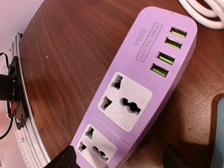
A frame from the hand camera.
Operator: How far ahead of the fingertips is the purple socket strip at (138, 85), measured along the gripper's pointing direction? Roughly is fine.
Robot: 2 centimetres
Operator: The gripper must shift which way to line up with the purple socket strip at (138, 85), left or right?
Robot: Right
